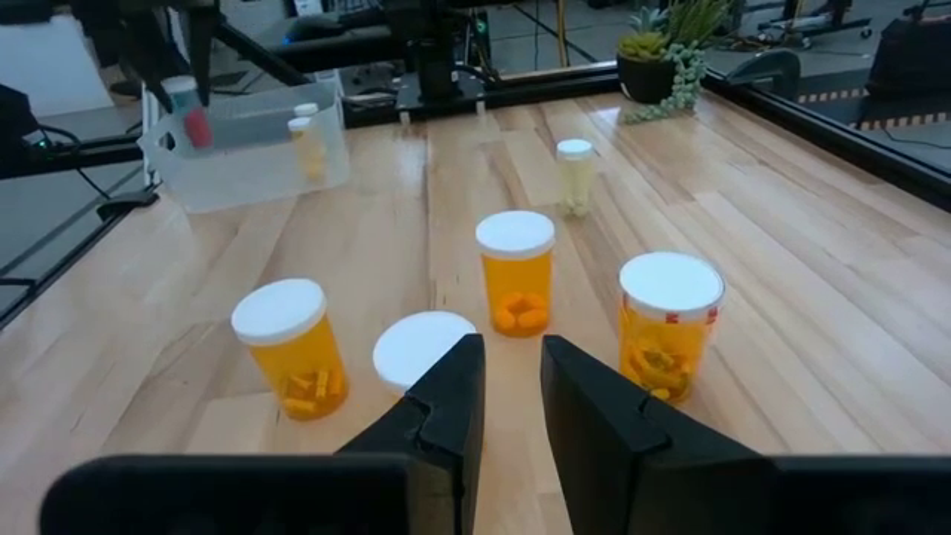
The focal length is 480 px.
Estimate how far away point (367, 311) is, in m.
0.337
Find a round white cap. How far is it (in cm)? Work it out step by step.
Location: (513, 232)
Endpoints: (476, 235), (554, 235)
Size in the image = 554 - 476 = 78 px
True size ≈ 4.4 cm
Distance from the camera = focal length × true size / size in the image = 480 × 4.4 / 78 = 27.1 cm
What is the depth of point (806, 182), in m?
0.432
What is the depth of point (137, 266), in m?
0.430
